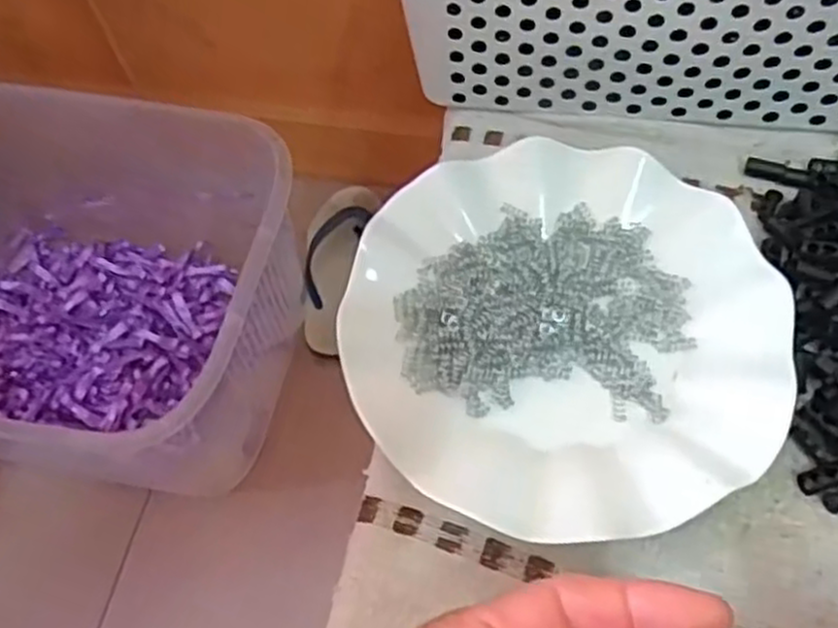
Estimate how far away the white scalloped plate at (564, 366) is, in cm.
32.9
